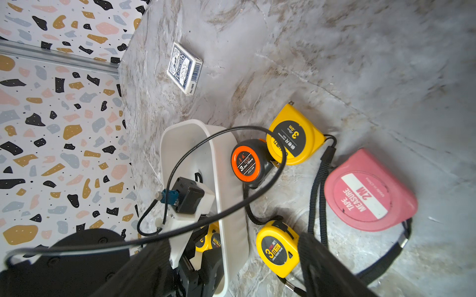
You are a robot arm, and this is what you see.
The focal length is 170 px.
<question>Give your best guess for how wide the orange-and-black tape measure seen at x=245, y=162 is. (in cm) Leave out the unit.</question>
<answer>5.5</answer>
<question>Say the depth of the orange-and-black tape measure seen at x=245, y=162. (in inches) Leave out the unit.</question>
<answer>8.5</answer>
